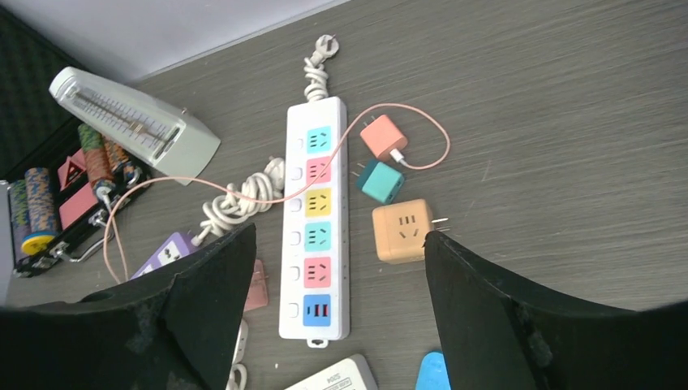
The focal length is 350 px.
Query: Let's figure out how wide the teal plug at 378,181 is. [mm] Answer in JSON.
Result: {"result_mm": 48}
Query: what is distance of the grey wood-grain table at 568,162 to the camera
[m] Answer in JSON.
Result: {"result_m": 0.369}
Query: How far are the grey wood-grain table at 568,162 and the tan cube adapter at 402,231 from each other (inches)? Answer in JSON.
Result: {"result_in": 7.6}
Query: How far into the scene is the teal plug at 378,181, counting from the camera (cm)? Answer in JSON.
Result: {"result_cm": 41.3}
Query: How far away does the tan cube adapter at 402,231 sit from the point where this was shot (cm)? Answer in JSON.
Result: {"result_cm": 35.4}
